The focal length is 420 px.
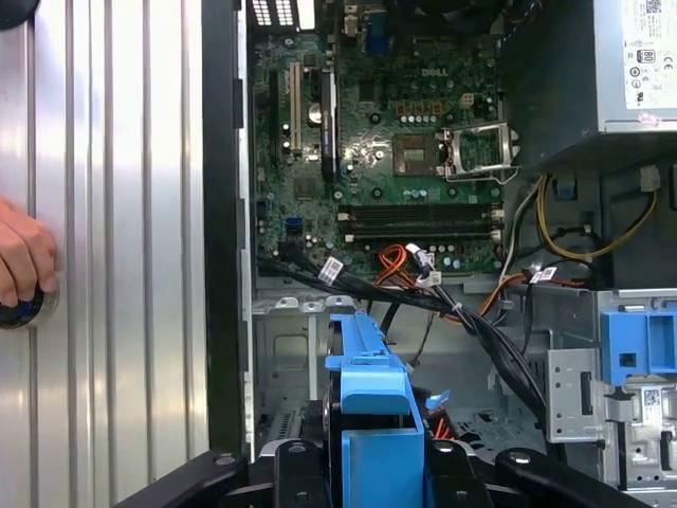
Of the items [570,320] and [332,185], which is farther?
[332,185]

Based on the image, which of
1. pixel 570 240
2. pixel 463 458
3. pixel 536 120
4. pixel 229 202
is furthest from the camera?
pixel 570 240

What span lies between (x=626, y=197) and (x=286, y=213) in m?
0.33

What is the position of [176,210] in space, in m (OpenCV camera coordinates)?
(-0.165, -0.050, 0.432)

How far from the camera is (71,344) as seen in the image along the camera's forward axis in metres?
0.43

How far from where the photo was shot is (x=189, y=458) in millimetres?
427

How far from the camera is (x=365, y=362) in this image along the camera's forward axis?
13.6 centimetres

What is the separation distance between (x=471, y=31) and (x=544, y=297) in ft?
0.77

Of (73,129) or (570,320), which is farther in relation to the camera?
(73,129)

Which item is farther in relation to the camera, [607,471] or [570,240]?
[570,240]

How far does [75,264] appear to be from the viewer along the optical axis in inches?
16.90

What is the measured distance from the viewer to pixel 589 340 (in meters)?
0.28

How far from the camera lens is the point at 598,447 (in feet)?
0.91

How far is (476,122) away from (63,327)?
1.540 feet

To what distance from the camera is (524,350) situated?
34.2 cm

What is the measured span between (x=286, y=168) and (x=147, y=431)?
30.3cm

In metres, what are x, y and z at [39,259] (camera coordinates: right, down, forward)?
(-0.282, 0.001, 0.395)

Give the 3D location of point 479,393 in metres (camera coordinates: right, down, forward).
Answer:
(0.149, 0.139, 0.432)

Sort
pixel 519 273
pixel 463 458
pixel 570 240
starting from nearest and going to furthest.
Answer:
1. pixel 463 458
2. pixel 519 273
3. pixel 570 240

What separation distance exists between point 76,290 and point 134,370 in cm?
10.2

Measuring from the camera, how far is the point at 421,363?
16.99 inches

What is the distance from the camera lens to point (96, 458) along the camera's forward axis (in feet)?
1.40

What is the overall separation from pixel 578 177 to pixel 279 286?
32.2 centimetres
